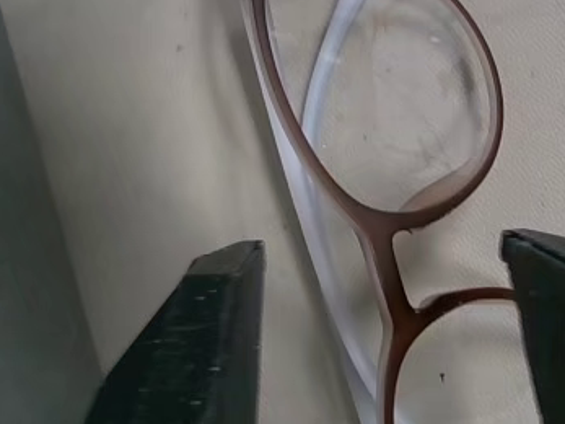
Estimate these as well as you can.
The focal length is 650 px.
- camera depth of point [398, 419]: 0.138 m
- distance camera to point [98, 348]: 0.141 m
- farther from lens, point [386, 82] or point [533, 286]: point [386, 82]
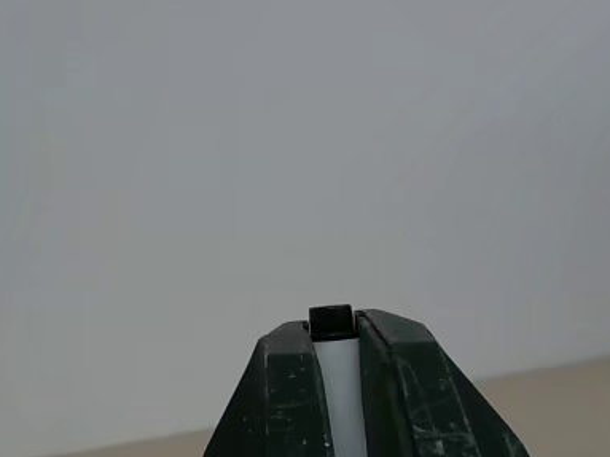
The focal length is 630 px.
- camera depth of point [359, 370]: 0.091 m
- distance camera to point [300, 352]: 0.078 m
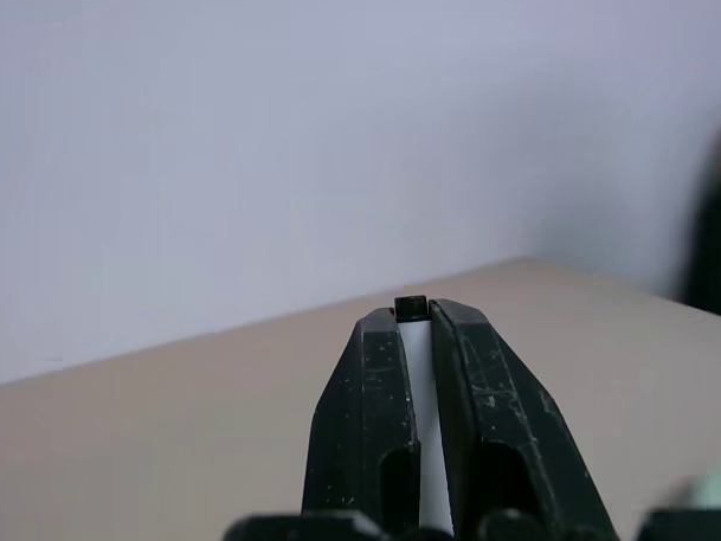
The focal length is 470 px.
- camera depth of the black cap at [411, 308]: 0.096 m
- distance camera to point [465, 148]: 0.822 m
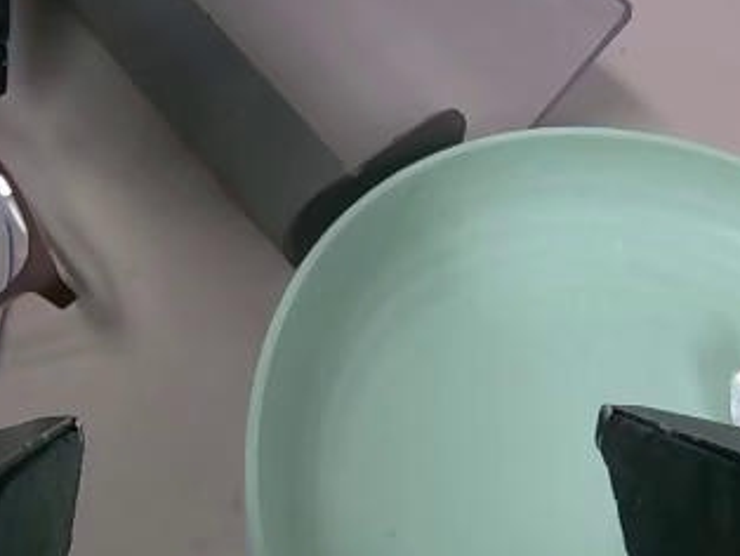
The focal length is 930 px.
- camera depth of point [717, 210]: 0.255 m
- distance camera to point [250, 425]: 0.179 m
